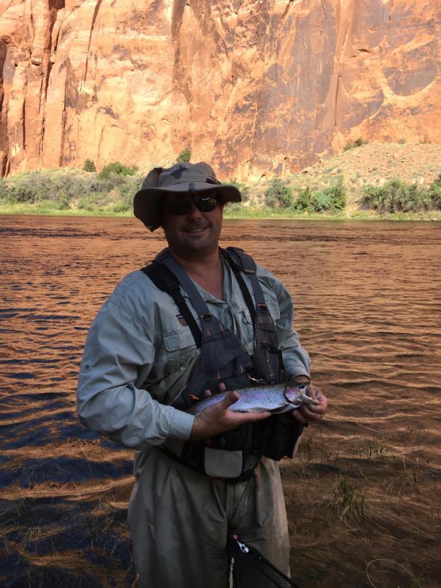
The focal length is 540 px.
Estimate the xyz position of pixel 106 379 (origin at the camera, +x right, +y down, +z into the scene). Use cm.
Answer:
(-34, 26, 162)

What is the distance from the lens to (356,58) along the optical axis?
54250mm

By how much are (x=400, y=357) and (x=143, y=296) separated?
4.88m

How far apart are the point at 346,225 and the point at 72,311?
24.8m

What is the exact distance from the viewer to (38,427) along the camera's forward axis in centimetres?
420

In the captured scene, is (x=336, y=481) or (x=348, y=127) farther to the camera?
(x=348, y=127)

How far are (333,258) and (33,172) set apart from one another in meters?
54.8

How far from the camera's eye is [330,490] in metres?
3.34

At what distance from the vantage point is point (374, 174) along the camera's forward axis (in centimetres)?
4547

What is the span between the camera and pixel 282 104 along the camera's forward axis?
181 feet

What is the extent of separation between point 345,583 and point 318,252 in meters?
14.5

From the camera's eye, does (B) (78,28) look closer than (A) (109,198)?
No

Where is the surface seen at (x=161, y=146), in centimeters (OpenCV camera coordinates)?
(-688, -1713, 6291)

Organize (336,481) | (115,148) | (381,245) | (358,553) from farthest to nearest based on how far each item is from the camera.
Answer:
(115,148) > (381,245) > (336,481) > (358,553)

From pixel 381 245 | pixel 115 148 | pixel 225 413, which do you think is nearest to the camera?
pixel 225 413

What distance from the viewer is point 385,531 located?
298cm

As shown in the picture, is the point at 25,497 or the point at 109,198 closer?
the point at 25,497

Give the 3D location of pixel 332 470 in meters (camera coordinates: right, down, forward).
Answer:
(0.74, 1.16, 3.58)

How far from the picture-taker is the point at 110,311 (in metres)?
1.69

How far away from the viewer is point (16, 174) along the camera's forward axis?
65.1 m

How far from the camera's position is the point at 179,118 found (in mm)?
61688

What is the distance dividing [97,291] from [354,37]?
53.4m

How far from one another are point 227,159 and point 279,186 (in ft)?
45.8
